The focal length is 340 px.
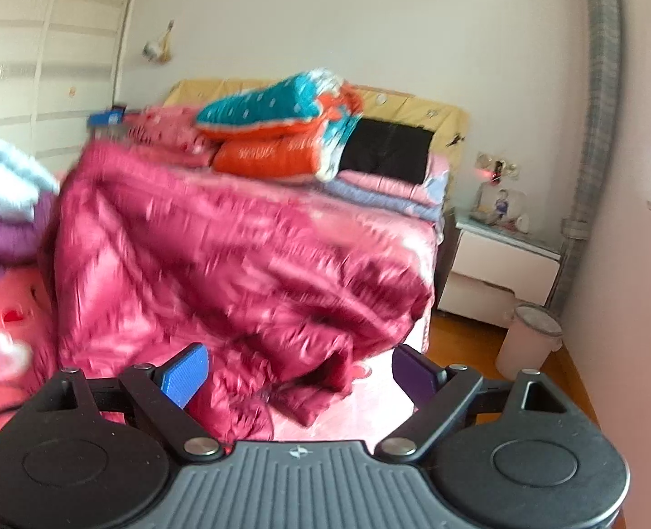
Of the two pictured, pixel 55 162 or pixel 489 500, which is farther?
pixel 55 162

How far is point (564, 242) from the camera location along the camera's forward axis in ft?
4.393

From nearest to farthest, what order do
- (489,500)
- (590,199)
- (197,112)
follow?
(489,500)
(590,199)
(197,112)

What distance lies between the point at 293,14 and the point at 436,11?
832mm

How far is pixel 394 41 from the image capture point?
1.511 metres

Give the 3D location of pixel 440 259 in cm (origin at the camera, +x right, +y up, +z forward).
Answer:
(54.2, 2.5, 152.1)

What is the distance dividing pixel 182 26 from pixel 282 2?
0.781 m

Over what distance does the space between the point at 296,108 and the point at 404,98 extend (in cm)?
72.1

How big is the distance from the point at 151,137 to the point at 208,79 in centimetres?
63.2

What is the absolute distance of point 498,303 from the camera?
4.616 ft

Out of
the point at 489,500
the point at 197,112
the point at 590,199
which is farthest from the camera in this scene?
the point at 197,112

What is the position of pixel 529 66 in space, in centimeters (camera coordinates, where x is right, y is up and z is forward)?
(110.5, 106.5, 131.9)

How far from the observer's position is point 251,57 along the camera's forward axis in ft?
5.773

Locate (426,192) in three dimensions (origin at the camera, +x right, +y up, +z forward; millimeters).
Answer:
(415, 298, 1324)

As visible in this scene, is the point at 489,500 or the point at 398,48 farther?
the point at 398,48

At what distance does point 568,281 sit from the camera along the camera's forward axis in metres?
1.384

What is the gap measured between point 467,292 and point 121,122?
8.201 ft

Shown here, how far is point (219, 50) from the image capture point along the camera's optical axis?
1790 mm

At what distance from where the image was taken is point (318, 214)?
1.150 meters

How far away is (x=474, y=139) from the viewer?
5.134 feet

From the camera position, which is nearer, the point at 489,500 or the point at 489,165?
the point at 489,500

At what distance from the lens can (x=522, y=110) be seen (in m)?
1.426

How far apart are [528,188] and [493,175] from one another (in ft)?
0.711
